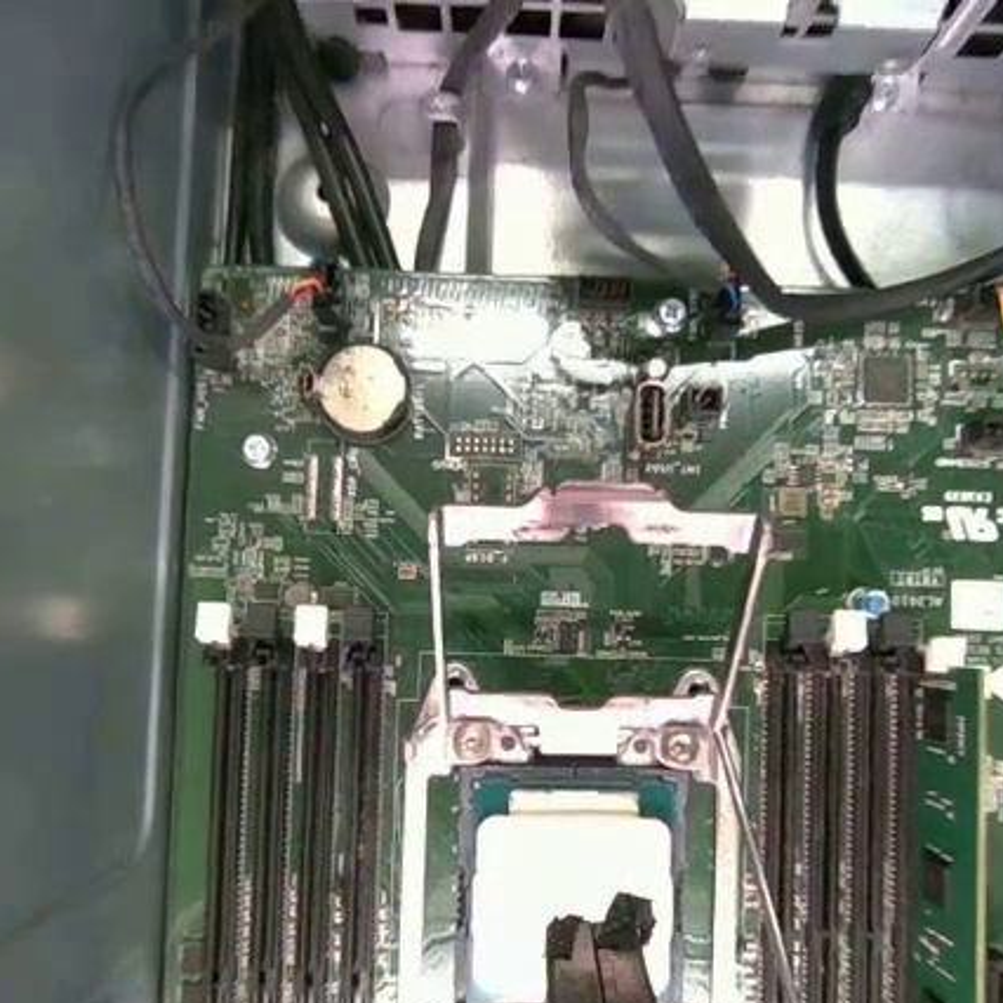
**Estimate the true distance between the thin retention lever at (740, 648) and the socket at (566, 742). Round it.**
They're about 2 inches apart.

**Checking: how far is the coin battery at (359, 389) from the cpu at (566, 879)? Round it.**
They're about 5 inches apart.

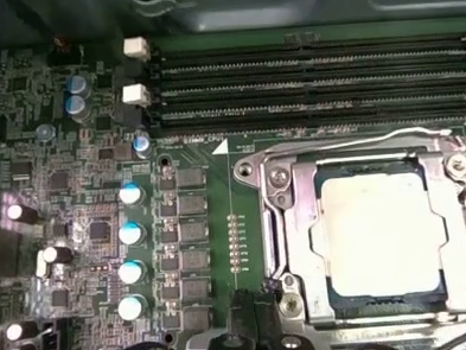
**Estimate the true distance between the cpu at (374, 234) and the green motherboard at (203, 192). Round it.**
They're about 3 inches apart.

